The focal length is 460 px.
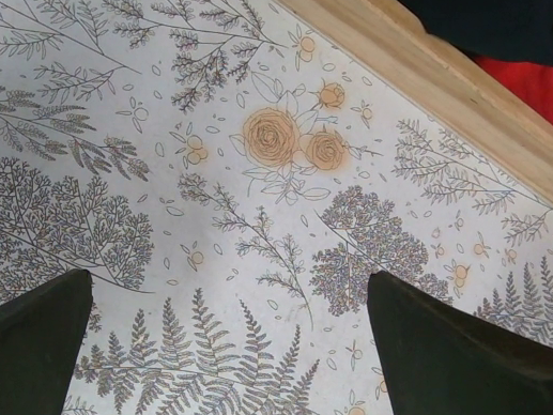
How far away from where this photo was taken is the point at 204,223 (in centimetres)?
28.5

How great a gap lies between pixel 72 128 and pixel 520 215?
339 millimetres

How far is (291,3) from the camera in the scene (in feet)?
1.01

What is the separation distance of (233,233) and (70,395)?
0.13 metres

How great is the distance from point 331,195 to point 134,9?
0.17 metres

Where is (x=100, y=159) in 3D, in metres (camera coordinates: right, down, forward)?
(-0.104, -0.028, 0.264)

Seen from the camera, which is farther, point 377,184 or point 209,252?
point 377,184

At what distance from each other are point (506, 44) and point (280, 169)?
0.16 m

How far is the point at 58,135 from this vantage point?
0.26m

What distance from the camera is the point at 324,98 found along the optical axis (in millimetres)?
323

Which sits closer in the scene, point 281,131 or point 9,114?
point 9,114

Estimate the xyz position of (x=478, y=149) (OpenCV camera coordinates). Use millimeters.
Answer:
(153, -44, 365)

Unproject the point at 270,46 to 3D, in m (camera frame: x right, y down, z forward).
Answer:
(-0.005, -0.107, 0.310)

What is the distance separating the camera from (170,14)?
28.6 centimetres

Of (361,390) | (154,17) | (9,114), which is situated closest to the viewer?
(9,114)

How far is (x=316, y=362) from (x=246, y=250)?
89mm

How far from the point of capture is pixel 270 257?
30.0 cm

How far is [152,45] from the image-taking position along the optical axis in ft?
0.92

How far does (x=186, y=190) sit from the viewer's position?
0.28 metres

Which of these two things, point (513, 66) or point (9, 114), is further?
point (513, 66)

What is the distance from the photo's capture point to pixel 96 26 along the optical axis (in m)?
0.27

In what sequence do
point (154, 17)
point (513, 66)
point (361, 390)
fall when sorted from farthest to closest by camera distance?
point (513, 66) > point (361, 390) > point (154, 17)
